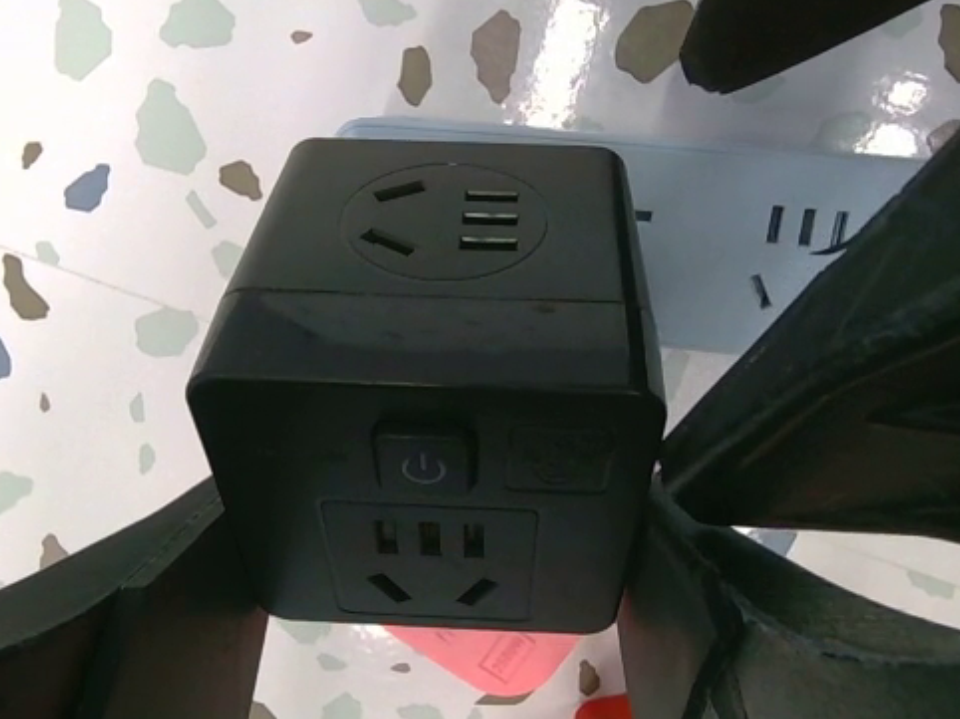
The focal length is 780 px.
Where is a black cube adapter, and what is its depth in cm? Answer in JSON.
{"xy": [425, 387], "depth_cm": 8.7}
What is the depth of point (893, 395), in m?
0.065
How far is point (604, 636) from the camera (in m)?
0.210
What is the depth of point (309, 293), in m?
0.098
